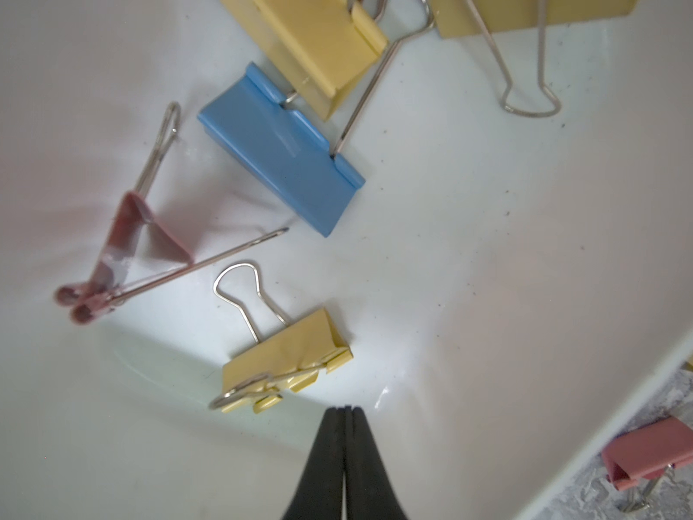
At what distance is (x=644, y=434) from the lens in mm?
183

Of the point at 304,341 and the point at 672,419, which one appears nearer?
the point at 304,341

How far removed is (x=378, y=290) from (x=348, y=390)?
2.03 inches

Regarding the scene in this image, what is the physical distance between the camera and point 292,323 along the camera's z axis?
127 mm

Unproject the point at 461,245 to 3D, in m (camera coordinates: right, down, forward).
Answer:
(0.050, -0.006, 0.125)

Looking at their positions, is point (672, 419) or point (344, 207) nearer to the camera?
point (344, 207)

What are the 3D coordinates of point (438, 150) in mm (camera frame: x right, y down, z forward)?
(35, -39, 110)

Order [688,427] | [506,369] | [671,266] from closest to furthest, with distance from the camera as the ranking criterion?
[671,266]
[506,369]
[688,427]

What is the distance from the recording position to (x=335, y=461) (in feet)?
0.224

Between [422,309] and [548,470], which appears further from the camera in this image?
[422,309]

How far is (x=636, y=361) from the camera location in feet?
0.256

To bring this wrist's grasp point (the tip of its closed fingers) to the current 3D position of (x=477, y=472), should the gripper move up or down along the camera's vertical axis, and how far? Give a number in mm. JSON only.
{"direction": "down", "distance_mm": 19}

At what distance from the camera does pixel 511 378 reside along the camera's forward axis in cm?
10.5

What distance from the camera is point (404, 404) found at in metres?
0.140

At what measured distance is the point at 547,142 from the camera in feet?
0.376

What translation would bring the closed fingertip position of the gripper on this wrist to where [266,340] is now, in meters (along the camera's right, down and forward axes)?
(-0.036, -0.017, 0.031)

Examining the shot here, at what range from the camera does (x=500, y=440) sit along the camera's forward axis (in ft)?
0.326

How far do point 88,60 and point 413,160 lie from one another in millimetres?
110

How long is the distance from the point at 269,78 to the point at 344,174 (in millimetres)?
38

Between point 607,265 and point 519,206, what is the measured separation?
1.52 inches

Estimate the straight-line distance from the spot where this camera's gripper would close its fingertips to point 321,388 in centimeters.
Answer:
4.8

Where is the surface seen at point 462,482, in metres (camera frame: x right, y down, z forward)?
(0.041, 0.073, 0.104)

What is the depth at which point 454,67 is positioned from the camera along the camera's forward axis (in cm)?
10.1

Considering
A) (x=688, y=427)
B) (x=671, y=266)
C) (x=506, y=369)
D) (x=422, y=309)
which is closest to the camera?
(x=671, y=266)

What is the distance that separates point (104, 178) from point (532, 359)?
6.26 inches

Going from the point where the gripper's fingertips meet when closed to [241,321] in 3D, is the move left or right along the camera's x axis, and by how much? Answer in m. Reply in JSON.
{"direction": "left", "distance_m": 0.045}

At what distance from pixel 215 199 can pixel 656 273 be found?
0.460 feet
